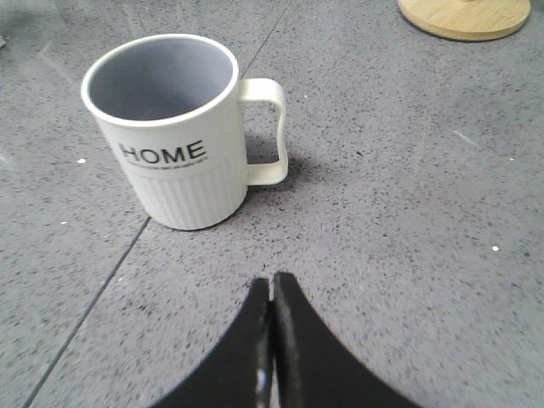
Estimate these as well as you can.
Judging by eye, the spot at pixel (324,325) is eighty-six millimetres from the camera.
The spot at pixel (174,76) has a depth from the camera of two hundred fifty-six millimetres.
The spot at pixel (329,115) is at a depth of three hundred forty-four millimetres.
